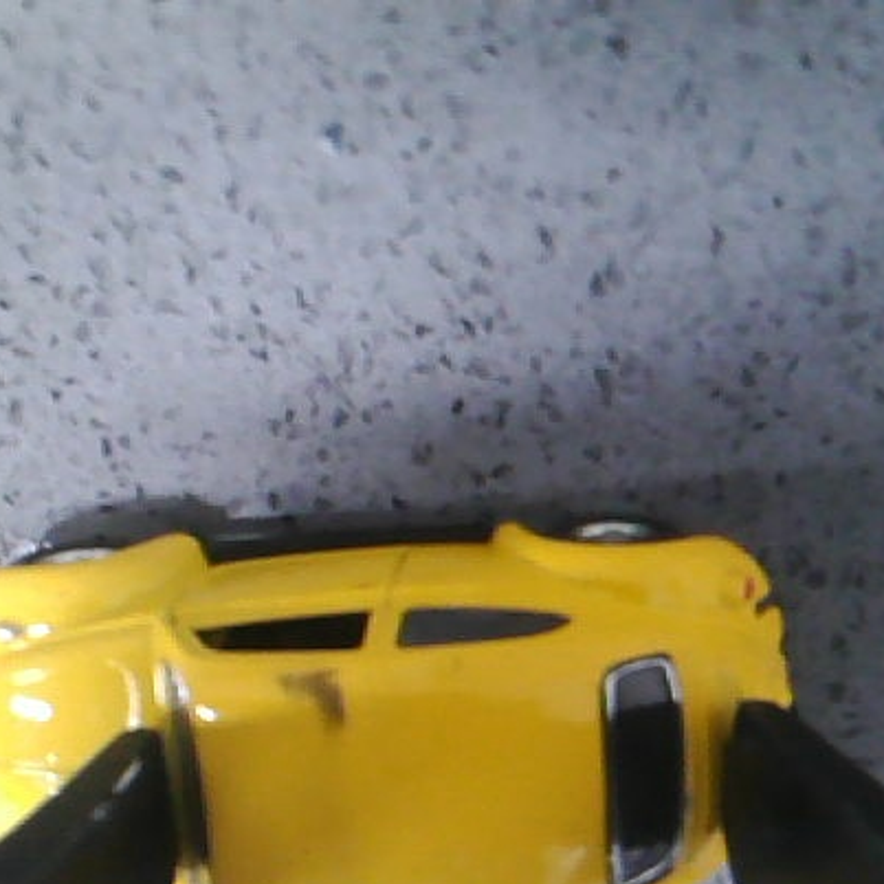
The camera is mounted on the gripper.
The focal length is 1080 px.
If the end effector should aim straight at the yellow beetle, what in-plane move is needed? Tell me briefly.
The move is 0.3 centimeters to the left and 1.0 centimeters up.
